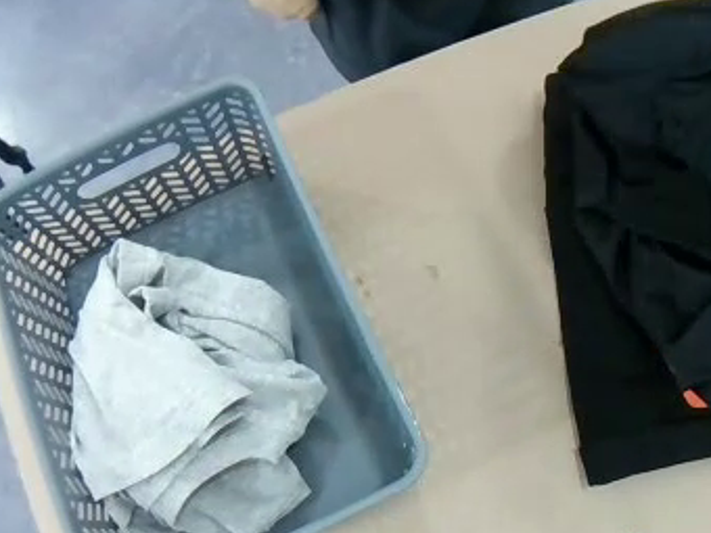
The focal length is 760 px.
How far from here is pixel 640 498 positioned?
1.667 feet

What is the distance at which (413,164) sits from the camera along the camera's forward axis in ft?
2.038

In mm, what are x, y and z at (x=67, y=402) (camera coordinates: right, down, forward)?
(-207, 92, 510)

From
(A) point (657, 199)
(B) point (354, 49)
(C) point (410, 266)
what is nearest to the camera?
(A) point (657, 199)

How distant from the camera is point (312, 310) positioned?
22.80 inches

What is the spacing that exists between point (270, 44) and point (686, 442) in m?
1.493

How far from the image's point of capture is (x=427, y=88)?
0.647 metres

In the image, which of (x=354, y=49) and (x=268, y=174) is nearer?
(x=268, y=174)

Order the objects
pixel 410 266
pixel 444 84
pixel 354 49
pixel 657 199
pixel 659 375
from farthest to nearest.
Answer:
pixel 354 49 → pixel 444 84 → pixel 410 266 → pixel 659 375 → pixel 657 199

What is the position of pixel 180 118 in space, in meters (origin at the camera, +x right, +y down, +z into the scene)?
(-0.125, -0.106, 0.526)

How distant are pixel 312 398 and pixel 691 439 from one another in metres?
0.272

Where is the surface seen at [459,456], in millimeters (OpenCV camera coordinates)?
(74, 138, 534)

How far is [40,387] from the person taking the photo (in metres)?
0.480

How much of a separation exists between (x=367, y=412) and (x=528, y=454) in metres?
0.122

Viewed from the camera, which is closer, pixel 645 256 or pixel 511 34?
pixel 645 256

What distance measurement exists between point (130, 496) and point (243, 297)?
0.522ft

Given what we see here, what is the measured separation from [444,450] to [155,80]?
146.8cm

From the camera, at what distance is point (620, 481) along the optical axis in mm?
514

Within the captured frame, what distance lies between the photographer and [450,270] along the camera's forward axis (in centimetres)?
58.5

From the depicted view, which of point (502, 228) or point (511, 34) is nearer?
point (502, 228)

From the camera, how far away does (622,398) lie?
516 mm

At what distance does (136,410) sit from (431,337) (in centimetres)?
22.5

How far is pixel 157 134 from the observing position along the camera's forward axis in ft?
1.739
